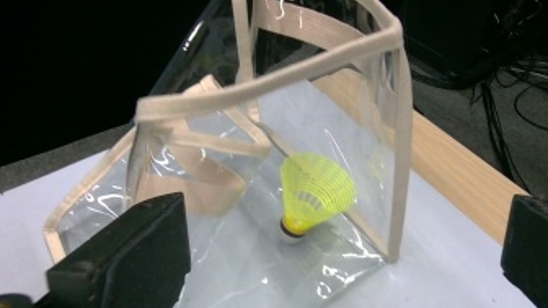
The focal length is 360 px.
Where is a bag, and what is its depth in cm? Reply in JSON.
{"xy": [261, 80], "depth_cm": 15.9}
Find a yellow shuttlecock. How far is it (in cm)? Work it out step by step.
Pixel: (320, 193)
Opposite edges: (282, 195), (354, 195)
Size in the image = 354 − 282 = 72 px
Physical size ≈ 6.2 cm
Distance = focal length × physical size ÷ size in the image = 360 × 6.2 ÷ 72 = 31.0 cm
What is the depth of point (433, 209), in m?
0.358
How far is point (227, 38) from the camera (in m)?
0.297
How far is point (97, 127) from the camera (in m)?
1.100
